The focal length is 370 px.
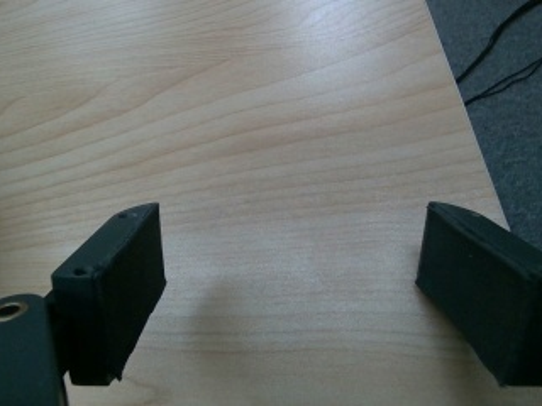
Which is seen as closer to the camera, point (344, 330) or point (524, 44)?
point (344, 330)

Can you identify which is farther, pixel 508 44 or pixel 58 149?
pixel 508 44

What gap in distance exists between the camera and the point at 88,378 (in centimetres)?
6.8

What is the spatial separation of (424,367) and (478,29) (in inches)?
49.51

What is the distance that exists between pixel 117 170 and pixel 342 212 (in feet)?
0.299

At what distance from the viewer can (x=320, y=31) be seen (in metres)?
0.163

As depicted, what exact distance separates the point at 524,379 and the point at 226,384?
0.230 feet

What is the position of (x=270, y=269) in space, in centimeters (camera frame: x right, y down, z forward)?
(0.0, 2.1, 11.5)

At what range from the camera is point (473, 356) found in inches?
3.70

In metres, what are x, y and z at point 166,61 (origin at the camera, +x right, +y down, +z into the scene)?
(-0.050, -0.068, 0.175)

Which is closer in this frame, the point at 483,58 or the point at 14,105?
the point at 14,105

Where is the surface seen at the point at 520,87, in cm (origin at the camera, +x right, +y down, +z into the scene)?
(64.4, -30.0, 95.9)

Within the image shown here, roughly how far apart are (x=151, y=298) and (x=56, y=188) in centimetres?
9.1

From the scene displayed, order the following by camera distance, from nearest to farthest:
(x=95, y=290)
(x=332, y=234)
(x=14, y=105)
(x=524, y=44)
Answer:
1. (x=95, y=290)
2. (x=332, y=234)
3. (x=14, y=105)
4. (x=524, y=44)

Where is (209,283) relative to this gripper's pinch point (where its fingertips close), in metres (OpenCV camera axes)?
(-0.026, 0.019, 0.004)

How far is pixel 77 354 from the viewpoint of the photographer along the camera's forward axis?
66 millimetres

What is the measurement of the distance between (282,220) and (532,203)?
2.943ft

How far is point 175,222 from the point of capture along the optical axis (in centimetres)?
13.0

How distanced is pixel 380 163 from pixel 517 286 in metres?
0.070

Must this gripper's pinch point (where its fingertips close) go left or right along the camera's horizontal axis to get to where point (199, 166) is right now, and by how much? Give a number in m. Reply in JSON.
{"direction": "left", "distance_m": 0.034}

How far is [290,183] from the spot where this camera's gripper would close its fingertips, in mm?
21

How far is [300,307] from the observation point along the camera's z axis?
0.108 meters

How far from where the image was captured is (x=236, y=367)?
10.3 centimetres

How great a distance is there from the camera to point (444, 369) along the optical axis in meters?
0.094

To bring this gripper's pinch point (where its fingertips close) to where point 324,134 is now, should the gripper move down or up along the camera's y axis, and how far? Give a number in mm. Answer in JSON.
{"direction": "up", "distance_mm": 32}

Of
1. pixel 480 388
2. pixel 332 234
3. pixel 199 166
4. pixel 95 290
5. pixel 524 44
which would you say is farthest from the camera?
pixel 524 44

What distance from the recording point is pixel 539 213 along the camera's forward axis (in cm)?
80.3
